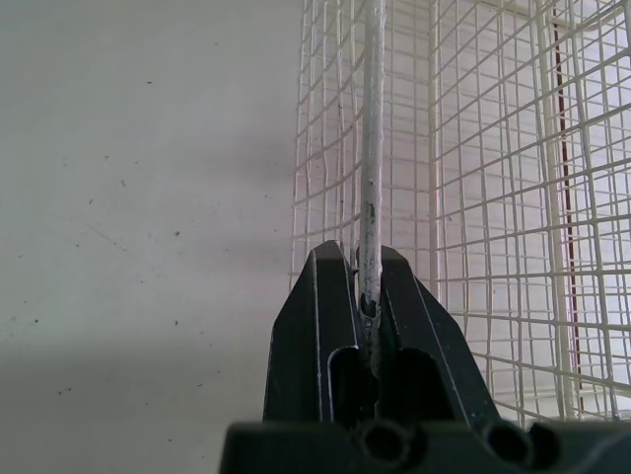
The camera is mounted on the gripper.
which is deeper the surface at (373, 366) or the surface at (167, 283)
The surface at (167, 283) is further.

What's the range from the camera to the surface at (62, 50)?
The depth is 15.3 centimetres.

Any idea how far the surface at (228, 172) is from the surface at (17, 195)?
Somewhere around 7.8 centimetres.

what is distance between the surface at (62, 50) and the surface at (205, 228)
My estimate is 9.0 centimetres.

